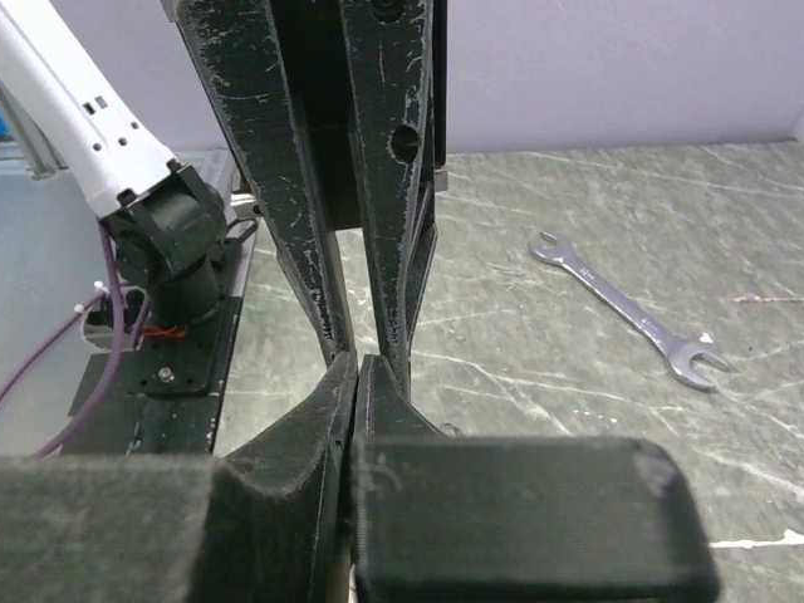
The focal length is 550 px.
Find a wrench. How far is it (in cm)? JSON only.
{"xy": [550, 248], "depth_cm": 58.2}
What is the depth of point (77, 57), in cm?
38.4
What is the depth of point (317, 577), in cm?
6.1
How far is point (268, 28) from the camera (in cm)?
12.3
